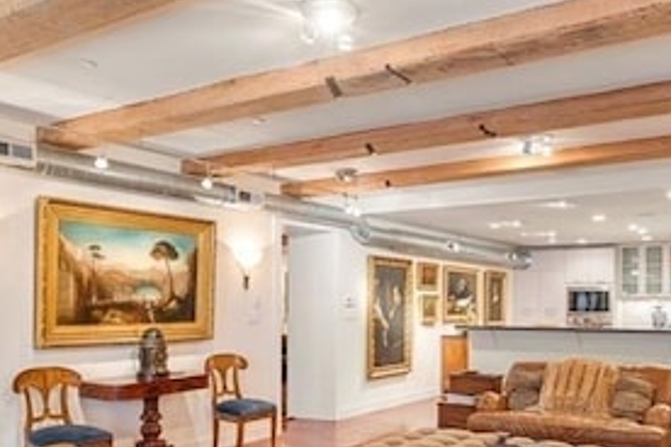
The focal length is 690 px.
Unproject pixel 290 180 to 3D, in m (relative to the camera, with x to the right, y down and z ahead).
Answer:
(-0.43, -0.39, 7.21)

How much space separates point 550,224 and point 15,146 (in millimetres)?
6260

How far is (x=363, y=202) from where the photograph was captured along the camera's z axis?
314 inches

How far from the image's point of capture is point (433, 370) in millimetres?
9903

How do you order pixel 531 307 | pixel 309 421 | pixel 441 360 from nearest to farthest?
pixel 309 421 < pixel 441 360 < pixel 531 307

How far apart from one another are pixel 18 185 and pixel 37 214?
233 millimetres

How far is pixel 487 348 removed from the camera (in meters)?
6.90

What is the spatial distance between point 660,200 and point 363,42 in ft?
14.1

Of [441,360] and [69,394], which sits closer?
[69,394]

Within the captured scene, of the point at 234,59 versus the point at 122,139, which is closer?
the point at 234,59

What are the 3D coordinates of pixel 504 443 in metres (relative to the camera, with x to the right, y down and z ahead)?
(1.02, 1.33, 3.96)

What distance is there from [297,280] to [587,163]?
12.7 ft

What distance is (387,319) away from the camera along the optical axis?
29.0 feet

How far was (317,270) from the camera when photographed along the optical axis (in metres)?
8.10

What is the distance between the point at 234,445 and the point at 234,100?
3.50 m

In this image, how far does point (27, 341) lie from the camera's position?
16.3 ft

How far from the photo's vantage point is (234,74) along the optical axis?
4.05m

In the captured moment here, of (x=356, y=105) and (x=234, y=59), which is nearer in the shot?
(x=234, y=59)

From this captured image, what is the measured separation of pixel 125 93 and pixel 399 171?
9.39ft

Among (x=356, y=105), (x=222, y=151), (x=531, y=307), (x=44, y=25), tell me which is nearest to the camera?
(x=44, y=25)

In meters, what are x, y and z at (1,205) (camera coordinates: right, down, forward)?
(-2.24, -0.09, 4.93)

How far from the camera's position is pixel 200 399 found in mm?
6163

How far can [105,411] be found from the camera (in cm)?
543
